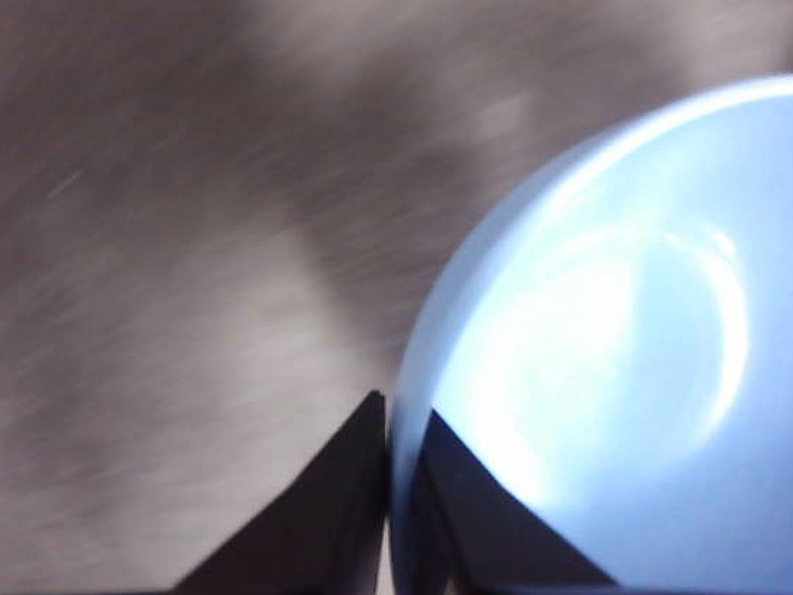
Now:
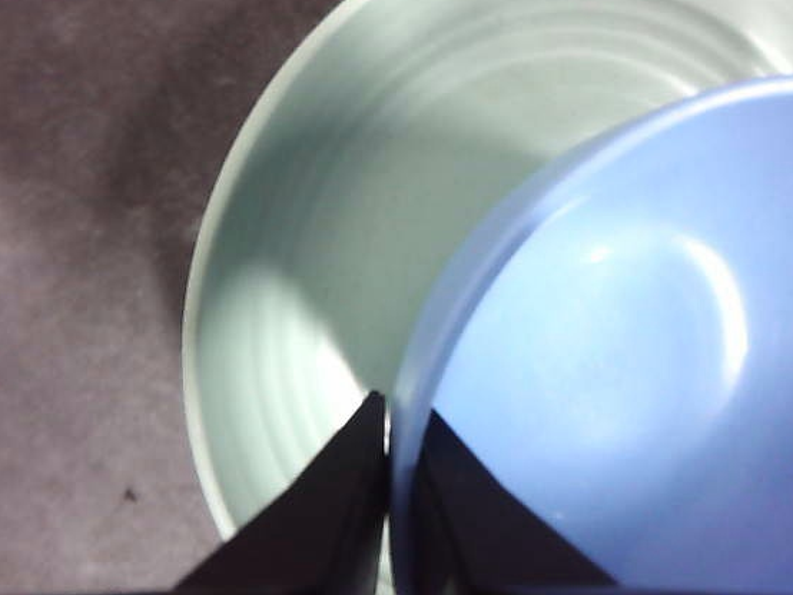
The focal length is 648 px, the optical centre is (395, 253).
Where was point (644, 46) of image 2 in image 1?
out of view
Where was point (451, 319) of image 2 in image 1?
moved
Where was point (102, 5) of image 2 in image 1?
out of view
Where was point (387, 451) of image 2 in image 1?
on the gripper
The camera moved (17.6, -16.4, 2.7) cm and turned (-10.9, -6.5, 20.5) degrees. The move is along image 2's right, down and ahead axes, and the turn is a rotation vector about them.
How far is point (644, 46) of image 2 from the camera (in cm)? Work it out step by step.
Match in image 1: out of view, so can't triangulate
Estimated depth ≈ 16.7 cm
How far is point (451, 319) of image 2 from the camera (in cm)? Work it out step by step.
Match in image 1: it moved, so can't triangulate
Estimated depth ≈ 9.7 cm
